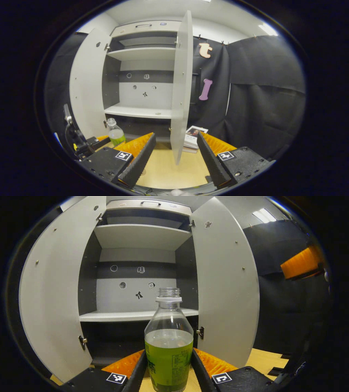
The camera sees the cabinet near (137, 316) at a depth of 13.2 in.
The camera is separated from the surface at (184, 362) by 3.9 in.
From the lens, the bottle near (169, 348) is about 3.7 in away.
